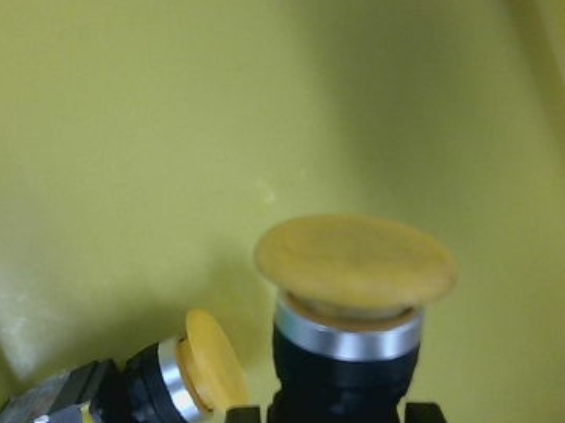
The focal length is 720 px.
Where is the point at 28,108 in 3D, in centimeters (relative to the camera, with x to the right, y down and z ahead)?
(-8.2, -3.3, 23.2)

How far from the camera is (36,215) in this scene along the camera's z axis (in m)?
0.24

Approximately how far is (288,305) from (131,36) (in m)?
0.12

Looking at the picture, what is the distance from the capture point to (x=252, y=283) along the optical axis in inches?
9.77

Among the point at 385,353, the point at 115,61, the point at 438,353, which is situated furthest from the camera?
the point at 438,353

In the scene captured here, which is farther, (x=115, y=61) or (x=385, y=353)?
(x=115, y=61)

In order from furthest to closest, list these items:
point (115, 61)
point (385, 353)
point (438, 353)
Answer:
1. point (438, 353)
2. point (115, 61)
3. point (385, 353)

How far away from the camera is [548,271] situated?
0.835ft

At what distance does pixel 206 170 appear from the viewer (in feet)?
0.79

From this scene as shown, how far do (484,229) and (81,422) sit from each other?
145 mm

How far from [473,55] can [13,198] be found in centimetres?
15.9

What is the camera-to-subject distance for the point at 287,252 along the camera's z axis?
155mm

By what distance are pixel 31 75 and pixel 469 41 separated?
0.14 metres

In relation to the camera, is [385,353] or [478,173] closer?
[385,353]

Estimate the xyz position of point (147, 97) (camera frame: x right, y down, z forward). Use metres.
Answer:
(-0.044, -0.037, 0.234)

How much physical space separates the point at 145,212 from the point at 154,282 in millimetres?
24

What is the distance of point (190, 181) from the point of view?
0.788 feet

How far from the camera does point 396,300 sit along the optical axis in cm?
14.3

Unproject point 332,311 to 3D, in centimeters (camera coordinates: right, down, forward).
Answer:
(1.0, 2.0, 14.6)

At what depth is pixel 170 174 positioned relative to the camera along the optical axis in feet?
0.79

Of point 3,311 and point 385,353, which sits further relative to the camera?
point 3,311

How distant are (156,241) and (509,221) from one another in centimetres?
12.1

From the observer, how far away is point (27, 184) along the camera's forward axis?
237mm
